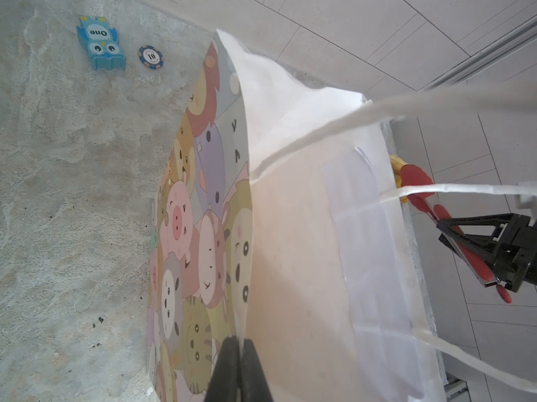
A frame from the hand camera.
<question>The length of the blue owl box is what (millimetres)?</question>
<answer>72 millimetres</answer>
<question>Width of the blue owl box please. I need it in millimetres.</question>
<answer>51 millimetres</answer>
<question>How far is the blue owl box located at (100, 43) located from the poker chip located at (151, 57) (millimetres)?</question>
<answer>75 millimetres</answer>
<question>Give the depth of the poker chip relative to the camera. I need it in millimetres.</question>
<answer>392 millimetres</answer>
